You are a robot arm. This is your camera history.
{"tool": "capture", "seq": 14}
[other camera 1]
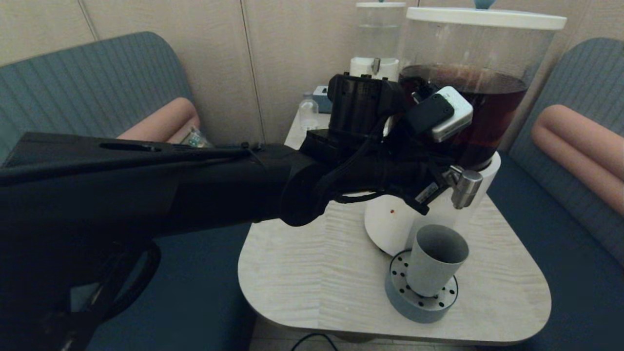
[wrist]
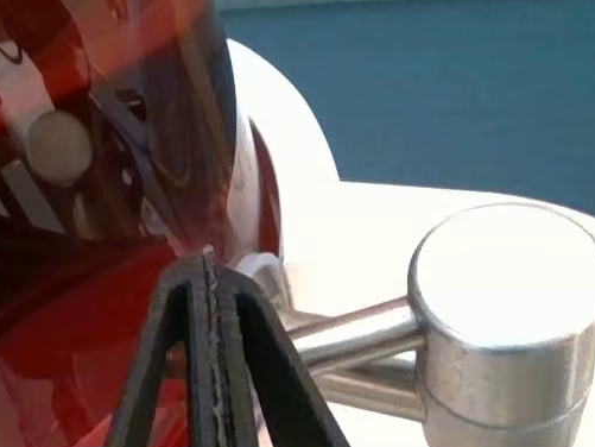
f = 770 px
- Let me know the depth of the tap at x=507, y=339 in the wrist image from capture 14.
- 11.4 centimetres
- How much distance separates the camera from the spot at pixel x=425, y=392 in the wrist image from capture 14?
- 13.1 centimetres
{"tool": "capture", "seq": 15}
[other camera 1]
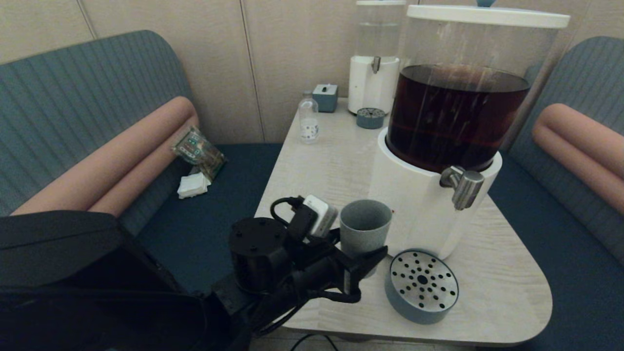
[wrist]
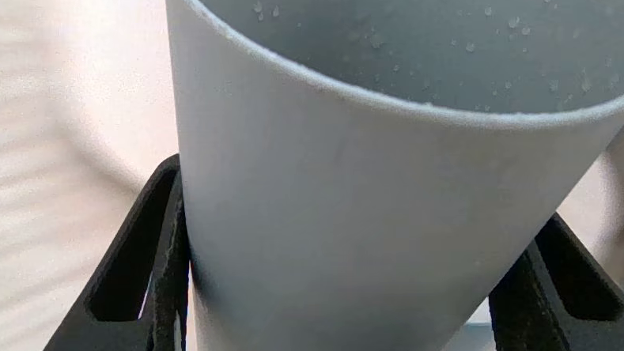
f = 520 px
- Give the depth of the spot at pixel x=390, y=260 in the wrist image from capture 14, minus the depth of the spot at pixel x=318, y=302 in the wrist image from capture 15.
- 39.5 centimetres
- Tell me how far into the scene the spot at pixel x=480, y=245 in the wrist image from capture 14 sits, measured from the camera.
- 12.4 centimetres
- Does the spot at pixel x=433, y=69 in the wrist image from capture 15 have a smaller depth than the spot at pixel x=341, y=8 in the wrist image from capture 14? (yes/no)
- yes
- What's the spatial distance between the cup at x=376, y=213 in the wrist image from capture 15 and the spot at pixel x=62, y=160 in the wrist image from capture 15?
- 27.3 centimetres
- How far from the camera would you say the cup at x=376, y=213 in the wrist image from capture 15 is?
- 6.3 centimetres
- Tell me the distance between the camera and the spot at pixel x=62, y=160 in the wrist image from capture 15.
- 28.9 centimetres
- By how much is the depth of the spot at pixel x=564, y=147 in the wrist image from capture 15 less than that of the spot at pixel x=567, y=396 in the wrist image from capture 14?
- 6.6 centimetres
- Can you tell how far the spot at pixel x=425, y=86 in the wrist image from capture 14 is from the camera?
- 106.3 centimetres
